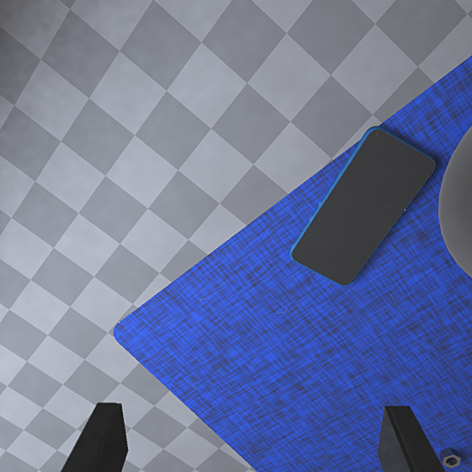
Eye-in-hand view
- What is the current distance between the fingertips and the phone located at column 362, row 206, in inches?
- 11.7 in
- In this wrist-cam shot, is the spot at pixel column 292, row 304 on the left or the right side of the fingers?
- right
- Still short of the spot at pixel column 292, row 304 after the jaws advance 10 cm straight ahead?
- yes
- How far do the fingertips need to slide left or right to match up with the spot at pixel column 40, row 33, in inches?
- left: 7.1 in
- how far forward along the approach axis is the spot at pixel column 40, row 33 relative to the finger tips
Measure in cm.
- 29.6 cm
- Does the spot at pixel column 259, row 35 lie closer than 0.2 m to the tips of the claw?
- no
